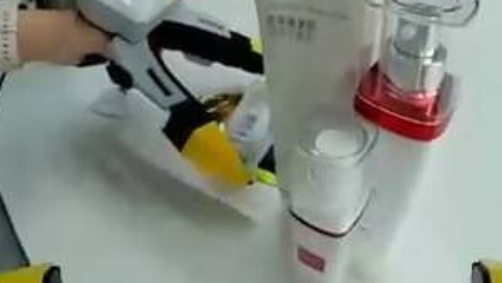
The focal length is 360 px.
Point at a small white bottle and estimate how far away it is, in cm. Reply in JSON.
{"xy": [328, 188], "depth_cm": 12.2}
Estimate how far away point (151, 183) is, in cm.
27.0
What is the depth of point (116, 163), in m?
0.289
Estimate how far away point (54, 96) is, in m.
0.384
